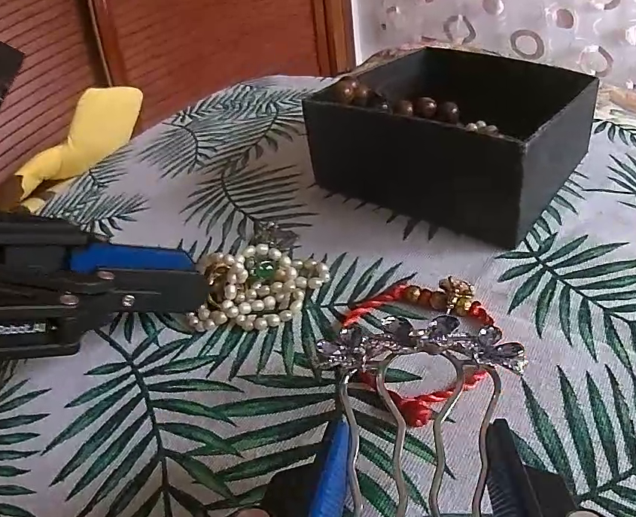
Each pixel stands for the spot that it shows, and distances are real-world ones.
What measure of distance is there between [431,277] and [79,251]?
16.3 cm

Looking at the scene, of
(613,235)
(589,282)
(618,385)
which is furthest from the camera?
(613,235)

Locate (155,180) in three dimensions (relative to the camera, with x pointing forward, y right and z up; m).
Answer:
(0.342, -0.128, 0.062)

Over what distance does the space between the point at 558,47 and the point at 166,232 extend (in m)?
2.027

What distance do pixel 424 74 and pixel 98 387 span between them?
0.911 feet

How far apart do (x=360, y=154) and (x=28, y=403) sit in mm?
210

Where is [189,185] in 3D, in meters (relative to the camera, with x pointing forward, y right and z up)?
(0.319, -0.092, 0.053)

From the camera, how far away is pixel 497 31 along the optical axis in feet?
6.002

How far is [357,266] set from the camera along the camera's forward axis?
0.214 metres

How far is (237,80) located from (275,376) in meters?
1.112

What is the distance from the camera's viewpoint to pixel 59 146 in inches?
23.35

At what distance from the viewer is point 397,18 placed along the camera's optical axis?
2.086 metres

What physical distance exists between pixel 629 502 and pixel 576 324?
0.251 feet

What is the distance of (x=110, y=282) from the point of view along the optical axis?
6.43 inches

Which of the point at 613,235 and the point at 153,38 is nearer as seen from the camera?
the point at 613,235

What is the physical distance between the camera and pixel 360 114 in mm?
219

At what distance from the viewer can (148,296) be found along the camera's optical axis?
0.583ft

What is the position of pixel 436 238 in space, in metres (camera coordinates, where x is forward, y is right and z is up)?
(0.220, 0.057, 0.010)

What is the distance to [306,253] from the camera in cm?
23.0

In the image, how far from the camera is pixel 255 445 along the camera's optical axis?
0.151m

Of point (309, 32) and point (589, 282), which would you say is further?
point (309, 32)

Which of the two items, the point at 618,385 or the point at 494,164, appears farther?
the point at 494,164

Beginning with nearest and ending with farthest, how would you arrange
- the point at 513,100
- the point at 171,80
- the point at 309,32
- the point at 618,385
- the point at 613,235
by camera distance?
the point at 618,385 → the point at 613,235 → the point at 513,100 → the point at 171,80 → the point at 309,32
